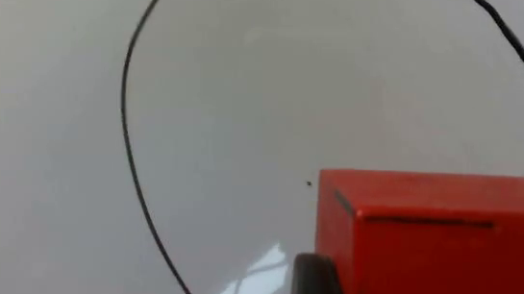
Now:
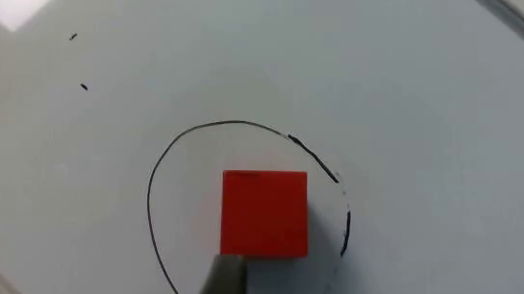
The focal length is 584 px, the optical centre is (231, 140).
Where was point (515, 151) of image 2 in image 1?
out of view
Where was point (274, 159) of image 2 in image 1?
[397, 24]
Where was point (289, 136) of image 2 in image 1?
out of view
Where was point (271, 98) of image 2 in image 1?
out of view
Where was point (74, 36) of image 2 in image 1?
out of view
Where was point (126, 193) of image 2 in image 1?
[76, 96]
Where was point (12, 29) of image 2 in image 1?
out of view
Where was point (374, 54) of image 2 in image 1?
out of view
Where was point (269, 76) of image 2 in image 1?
out of view
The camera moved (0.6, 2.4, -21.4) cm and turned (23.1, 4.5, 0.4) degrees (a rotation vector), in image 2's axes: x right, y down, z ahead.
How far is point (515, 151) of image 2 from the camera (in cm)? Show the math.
Match in image 1: out of view, so can't triangulate
Depth ≈ 40.2 cm
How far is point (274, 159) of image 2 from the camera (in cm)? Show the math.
Match in image 1: (397, 24)
Lens distortion: small
Corrected for the turn = (397, 24) rotated by (-23.1, -4.5, -0.4) degrees = (348, 262)
Disparity in y = 262 - 159 = 103 px
Pixels from centre = 262 - 140 = 122 px
Depth = (focal length * move down - pixels from centre * move ahead) / disparity = (584 * 2.4 - 122 * (-21.4)) / 103 = (1401.6 - (-2610.8)) / 103 = 4012.4 / 103 = 39.0 cm
